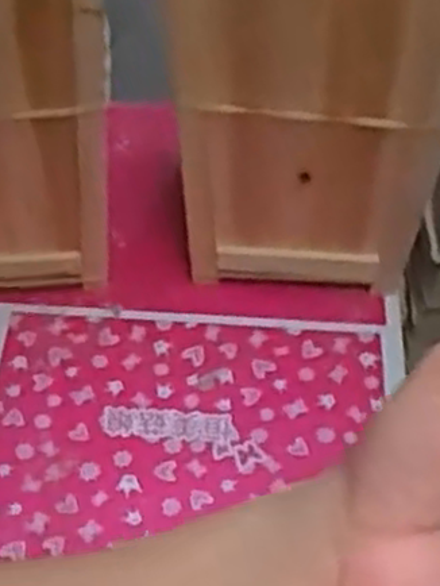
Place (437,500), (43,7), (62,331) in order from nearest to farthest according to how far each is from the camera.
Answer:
(437,500) < (43,7) < (62,331)

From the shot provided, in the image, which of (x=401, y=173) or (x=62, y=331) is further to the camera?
(x=62, y=331)

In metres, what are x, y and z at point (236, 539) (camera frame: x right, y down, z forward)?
(0.006, 0.084, 0.334)

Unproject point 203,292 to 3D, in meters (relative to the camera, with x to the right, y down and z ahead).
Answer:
(-0.018, -0.001, 0.998)

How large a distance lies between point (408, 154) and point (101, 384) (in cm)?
34.6

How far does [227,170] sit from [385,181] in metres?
0.139

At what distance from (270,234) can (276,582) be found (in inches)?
25.17

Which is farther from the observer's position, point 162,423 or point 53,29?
point 162,423

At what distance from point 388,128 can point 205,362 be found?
280 millimetres

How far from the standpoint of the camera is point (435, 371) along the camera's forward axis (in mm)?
299

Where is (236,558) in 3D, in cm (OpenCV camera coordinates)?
(0.5, 8.9, 32.9)

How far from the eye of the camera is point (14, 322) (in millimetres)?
959

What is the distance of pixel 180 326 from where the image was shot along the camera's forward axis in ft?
3.159

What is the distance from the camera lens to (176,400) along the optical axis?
905 millimetres

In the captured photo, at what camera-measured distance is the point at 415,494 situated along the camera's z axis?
11.80 inches

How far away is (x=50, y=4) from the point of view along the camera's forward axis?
75.0cm

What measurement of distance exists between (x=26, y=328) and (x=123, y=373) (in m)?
0.114

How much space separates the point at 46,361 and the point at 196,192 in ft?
0.697

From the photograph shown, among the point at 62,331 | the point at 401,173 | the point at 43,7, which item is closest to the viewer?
the point at 43,7

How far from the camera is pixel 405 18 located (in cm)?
73.1

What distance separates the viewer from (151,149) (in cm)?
107.2

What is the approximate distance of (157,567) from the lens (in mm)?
345
